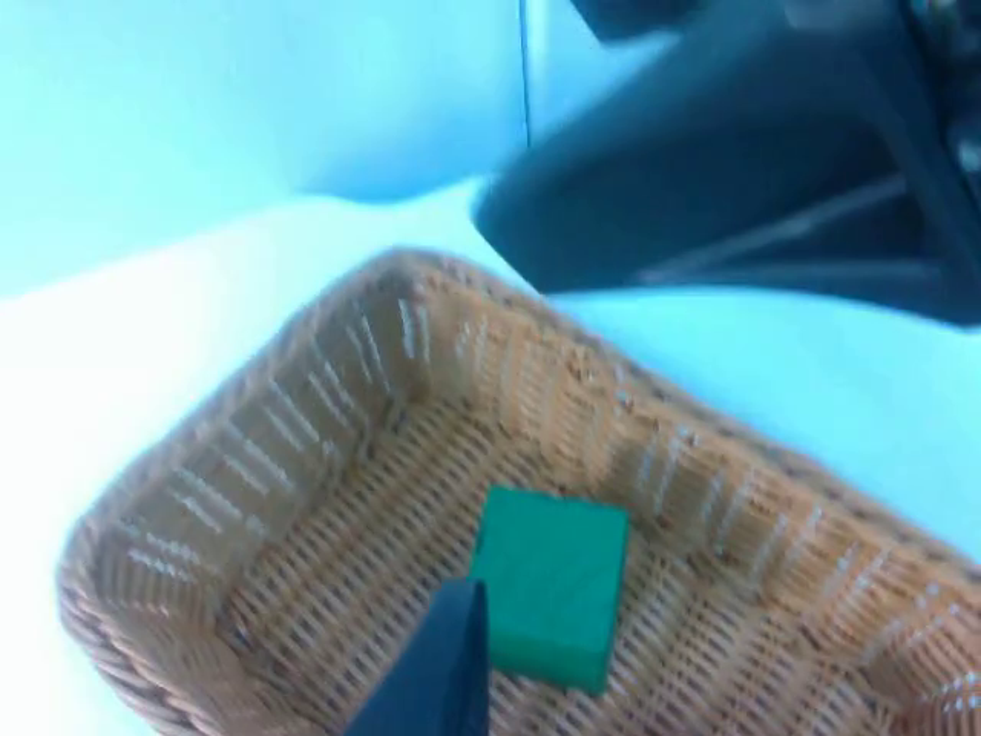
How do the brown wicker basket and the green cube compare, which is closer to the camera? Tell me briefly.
The nearer one is the green cube.
